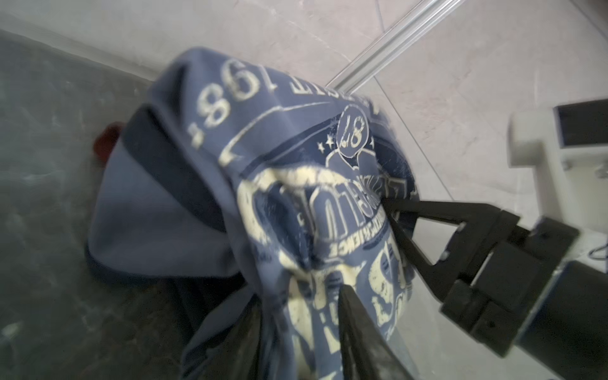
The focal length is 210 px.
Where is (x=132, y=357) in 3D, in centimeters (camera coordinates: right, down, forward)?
(-8.5, 8.1, 10.6)

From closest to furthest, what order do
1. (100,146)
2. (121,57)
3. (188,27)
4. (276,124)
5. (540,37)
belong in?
(276,124) → (100,146) → (121,57) → (188,27) → (540,37)

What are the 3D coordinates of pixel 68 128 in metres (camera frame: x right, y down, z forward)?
(-0.149, -0.033, 0.134)

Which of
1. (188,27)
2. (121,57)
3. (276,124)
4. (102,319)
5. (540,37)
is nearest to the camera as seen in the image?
(276,124)

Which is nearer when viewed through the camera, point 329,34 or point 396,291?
point 396,291

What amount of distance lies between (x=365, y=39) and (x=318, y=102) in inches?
13.69

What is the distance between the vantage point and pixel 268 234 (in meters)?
0.079

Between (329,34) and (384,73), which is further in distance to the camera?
(384,73)

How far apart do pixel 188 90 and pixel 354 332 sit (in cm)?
8.7

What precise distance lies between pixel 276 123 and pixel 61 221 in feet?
0.416

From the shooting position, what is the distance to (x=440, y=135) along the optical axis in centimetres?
36.6

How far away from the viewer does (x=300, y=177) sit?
86mm

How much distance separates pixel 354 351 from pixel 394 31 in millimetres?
435

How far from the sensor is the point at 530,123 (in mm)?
125

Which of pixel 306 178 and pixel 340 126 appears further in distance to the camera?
pixel 340 126

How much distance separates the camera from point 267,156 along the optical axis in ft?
0.255

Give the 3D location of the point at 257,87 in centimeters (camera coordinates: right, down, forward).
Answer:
(-1.6, -3.2, 7.5)

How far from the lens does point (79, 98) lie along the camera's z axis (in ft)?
0.484

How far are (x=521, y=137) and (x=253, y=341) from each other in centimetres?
17.6

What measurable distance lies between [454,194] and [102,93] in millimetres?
466

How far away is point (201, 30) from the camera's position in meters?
0.234

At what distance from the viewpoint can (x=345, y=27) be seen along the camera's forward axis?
333mm

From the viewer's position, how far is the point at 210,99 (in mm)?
69
